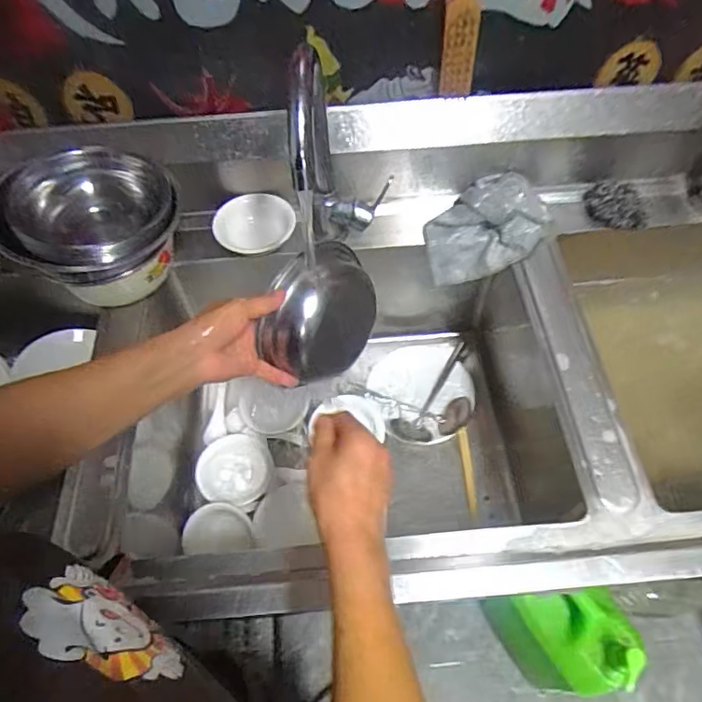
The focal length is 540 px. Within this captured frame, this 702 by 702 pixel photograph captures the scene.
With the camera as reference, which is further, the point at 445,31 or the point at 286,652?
the point at 286,652

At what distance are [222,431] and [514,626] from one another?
772 mm

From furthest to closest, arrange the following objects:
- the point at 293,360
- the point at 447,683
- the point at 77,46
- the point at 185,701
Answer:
the point at 447,683
the point at 77,46
the point at 293,360
the point at 185,701

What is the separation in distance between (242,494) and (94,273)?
1.215ft

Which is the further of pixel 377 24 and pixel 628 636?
pixel 628 636

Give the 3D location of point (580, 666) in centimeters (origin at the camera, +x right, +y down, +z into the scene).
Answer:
(37.6, 51.8, 88.4)

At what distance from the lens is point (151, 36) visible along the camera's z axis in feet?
2.144

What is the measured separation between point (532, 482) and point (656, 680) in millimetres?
595

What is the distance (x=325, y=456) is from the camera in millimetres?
455

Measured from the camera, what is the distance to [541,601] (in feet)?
3.092

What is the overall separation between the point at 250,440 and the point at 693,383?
666mm

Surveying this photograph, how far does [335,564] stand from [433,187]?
57.8 cm

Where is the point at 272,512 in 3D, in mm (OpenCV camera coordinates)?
(-114, 233, 777)

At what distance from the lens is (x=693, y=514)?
0.571 m

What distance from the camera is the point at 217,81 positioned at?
0.713m

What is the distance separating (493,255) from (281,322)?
13.45 inches

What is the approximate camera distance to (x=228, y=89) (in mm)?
717

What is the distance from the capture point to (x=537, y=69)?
0.737 meters

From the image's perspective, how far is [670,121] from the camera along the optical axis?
0.756 metres

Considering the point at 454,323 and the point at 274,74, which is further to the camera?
the point at 454,323

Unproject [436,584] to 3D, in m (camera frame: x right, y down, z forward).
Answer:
(0.084, 0.231, 0.533)

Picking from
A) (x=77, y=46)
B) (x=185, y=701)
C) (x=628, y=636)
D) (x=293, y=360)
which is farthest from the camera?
(x=628, y=636)

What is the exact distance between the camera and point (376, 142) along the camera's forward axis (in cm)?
73.8
